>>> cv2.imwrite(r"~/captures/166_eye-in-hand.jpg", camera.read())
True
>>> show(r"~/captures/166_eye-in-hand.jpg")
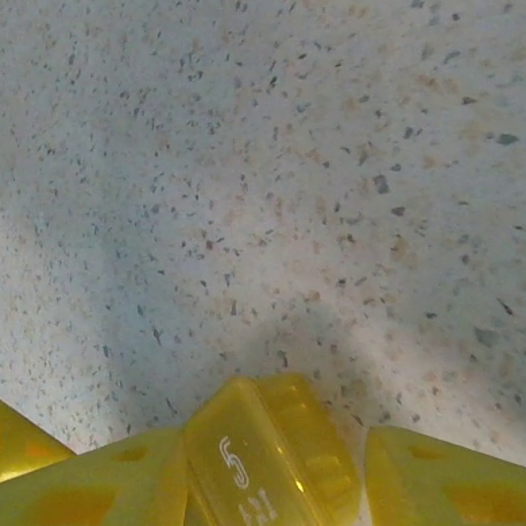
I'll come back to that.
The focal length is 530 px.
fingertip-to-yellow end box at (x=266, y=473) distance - 2.2 centimetres
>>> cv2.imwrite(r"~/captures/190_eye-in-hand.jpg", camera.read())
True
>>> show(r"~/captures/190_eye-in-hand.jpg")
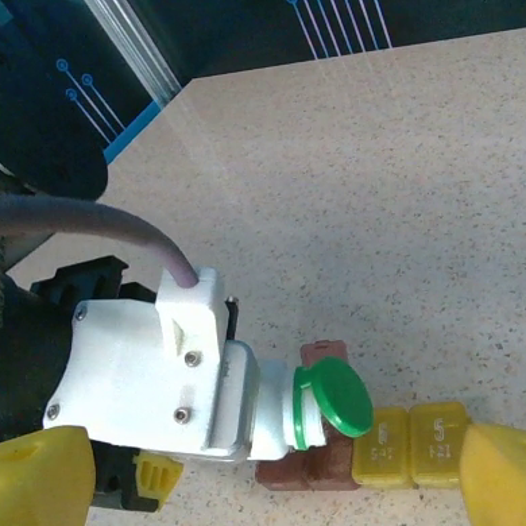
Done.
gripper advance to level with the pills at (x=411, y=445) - 12.5 centimetres
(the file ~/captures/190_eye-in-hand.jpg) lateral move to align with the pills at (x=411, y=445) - right: 7.0 centimetres
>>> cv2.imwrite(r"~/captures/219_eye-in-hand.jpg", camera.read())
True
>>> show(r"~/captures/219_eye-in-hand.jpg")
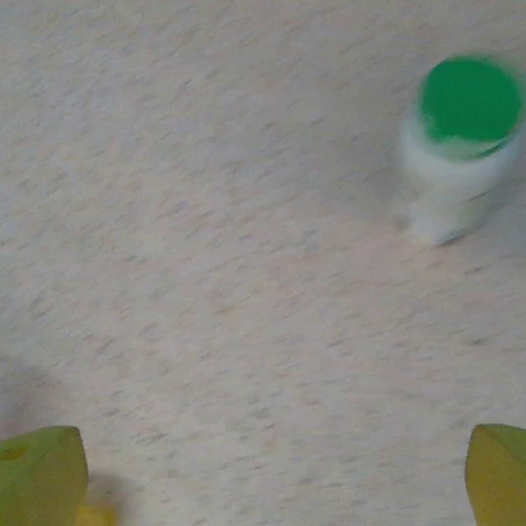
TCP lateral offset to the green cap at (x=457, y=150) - right: 7.4 centimetres
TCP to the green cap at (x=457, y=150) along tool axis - 14.0 centimetres
